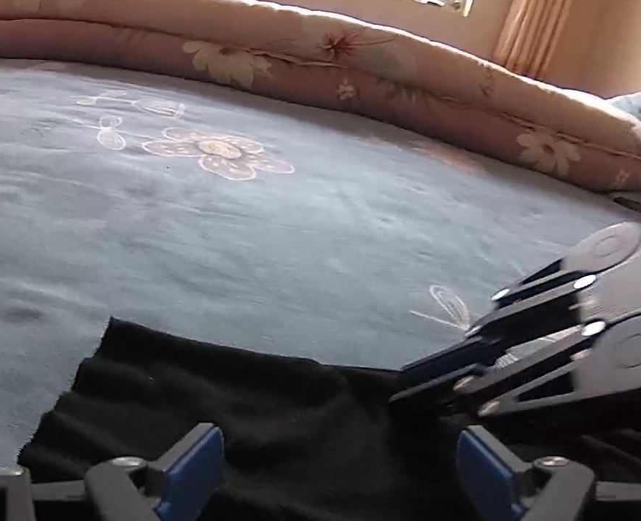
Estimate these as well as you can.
Tell me the distance between the camera and the spot at column 394, row 49. Give it in centimeters. Digits only.

107

What is the depth value of the spot at column 415, row 91? Give it in centimeters. Digits only.

110

How far does the spot at column 556, row 1 sit from the spot at column 76, row 386? Give it in centimeters. Digits only.

277

Is it the spot at column 296, row 10 or the spot at column 576, row 492 that's farther from the camera?

spot at column 296, row 10

In terms of depth, which comes first from the camera: the spot at column 556, row 1 or the spot at column 548, row 120?

spot at column 548, row 120

How far back from the lens is the spot at column 76, row 386? Give it in centimeters. Digits only.

23

How much distance lies between the spot at column 296, row 10 and the spot at column 576, row 492, point to point? Give it in centimeters. Digits only.

115

Kindly provide the distance between the spot at column 415, row 91 and the spot at column 548, row 120. Give it in centimeters. Digits only.

32

